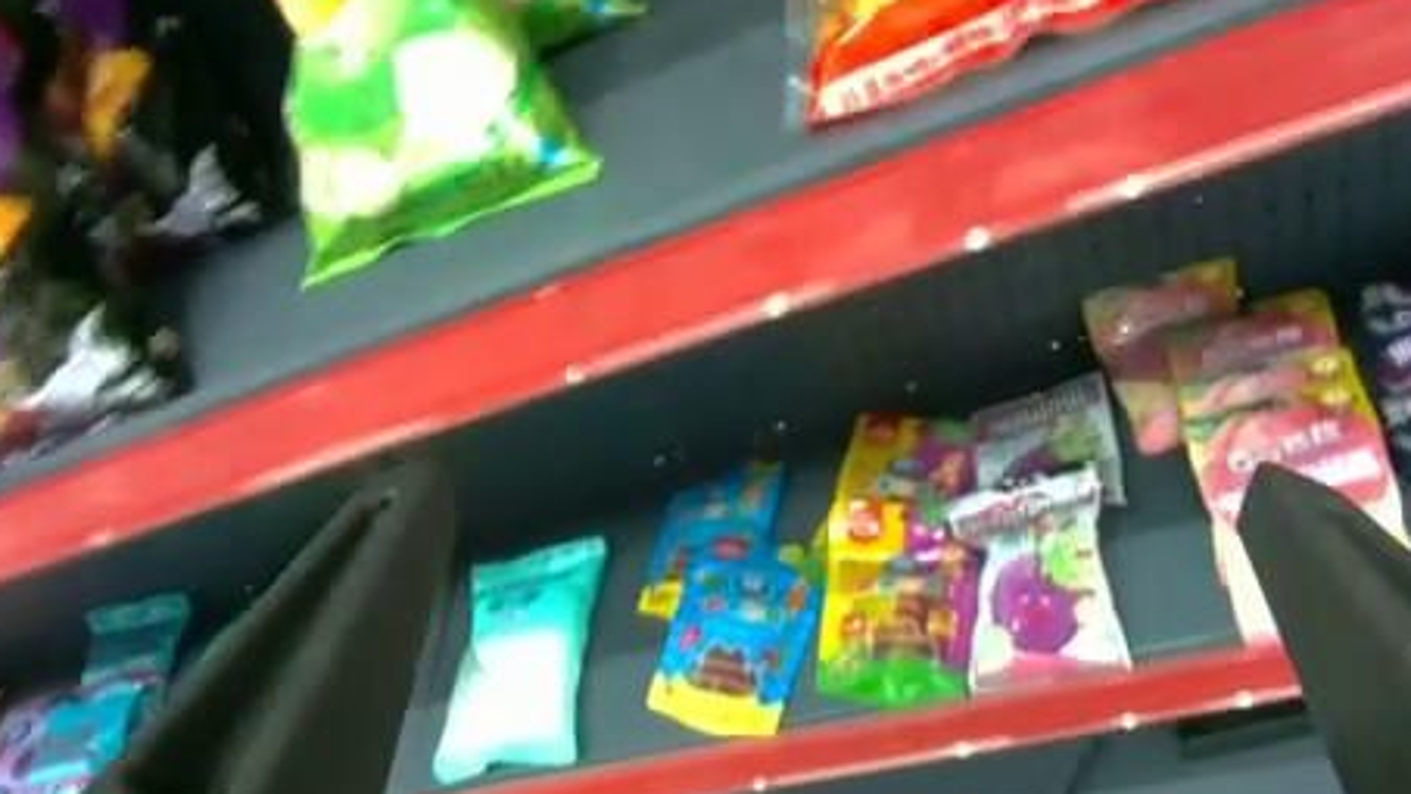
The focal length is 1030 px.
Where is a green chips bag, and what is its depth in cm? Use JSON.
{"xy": [437, 138], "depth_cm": 44.4}
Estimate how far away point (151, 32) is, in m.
0.542
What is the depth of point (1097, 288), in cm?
78.0
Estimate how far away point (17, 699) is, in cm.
109.2
